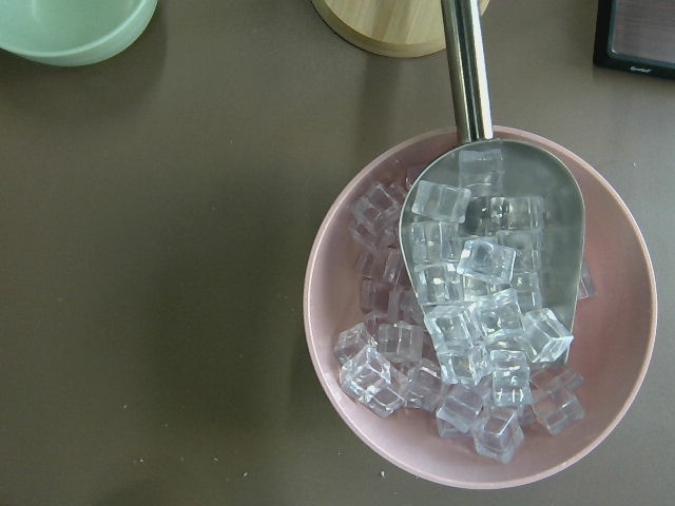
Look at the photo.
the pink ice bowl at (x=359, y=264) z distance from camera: 33.8 centimeters
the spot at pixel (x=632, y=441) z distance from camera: 37.0 centimeters
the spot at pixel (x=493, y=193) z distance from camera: 28.1 centimeters
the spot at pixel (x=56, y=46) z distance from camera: 34.7 centimeters
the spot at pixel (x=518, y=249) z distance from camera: 28.0 centimeters
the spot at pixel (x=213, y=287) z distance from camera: 35.5 centimeters
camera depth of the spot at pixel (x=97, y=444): 34.2 centimeters
